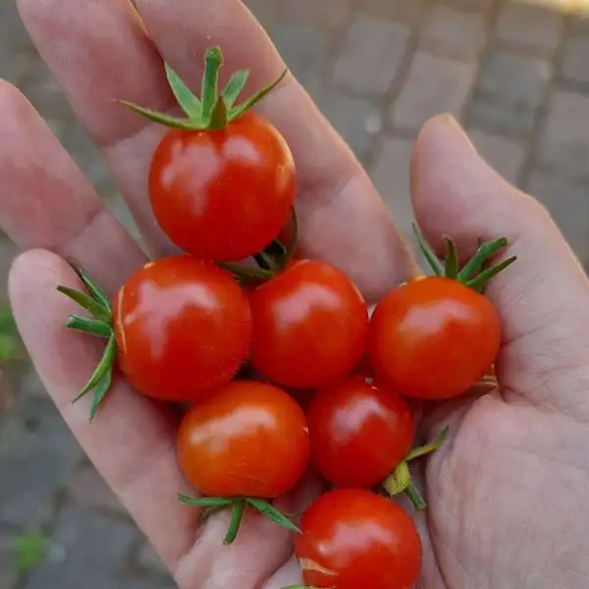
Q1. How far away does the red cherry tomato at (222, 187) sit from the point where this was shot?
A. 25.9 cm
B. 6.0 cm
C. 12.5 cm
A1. A

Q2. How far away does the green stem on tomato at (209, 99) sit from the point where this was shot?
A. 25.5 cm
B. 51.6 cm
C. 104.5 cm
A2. A

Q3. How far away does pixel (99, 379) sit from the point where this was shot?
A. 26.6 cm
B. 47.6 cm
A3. A

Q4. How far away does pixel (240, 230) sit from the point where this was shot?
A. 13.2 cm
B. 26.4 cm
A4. B

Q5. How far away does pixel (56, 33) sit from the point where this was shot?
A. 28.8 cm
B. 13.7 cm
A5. A

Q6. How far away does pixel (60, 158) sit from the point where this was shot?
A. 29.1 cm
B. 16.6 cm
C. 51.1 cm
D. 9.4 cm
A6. A

